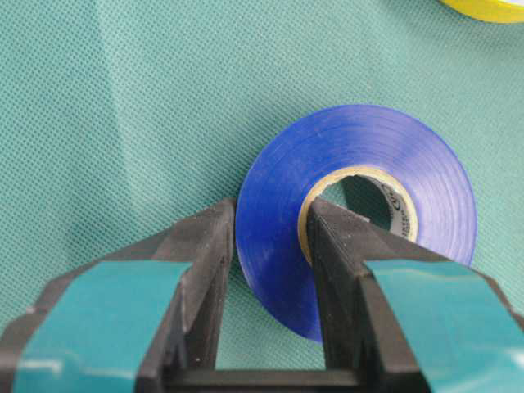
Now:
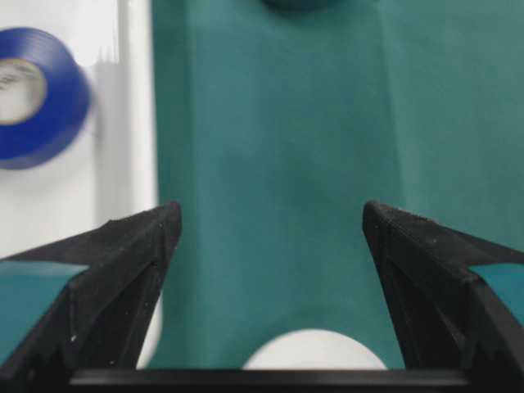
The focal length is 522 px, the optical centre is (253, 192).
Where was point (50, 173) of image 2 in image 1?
out of view
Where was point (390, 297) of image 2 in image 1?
on the gripper
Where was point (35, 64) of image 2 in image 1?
out of view
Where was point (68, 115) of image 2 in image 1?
out of view
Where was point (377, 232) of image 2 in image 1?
on the gripper
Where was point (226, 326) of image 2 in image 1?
out of view
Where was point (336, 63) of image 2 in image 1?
out of view
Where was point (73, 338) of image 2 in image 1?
on the gripper
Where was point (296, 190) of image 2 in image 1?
out of view
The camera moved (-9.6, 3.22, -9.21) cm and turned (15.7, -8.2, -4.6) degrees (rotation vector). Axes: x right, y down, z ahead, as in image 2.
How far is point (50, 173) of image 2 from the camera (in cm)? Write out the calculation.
Same point in image 1: out of view, so can't triangulate
Estimated depth ≈ 27.7 cm
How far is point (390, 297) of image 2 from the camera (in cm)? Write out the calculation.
Same point in image 1: it moves with the camera, so can't triangulate
Estimated depth ≈ 14.2 cm
